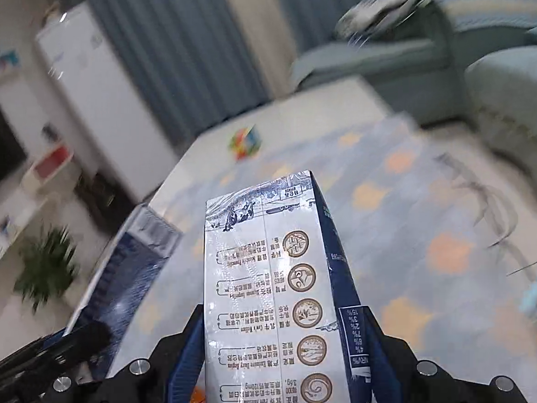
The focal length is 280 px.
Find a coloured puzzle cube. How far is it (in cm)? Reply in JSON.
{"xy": [245, 144], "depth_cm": 66.3}
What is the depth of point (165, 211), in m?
0.651
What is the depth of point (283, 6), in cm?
154.2
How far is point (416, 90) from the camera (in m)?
1.012
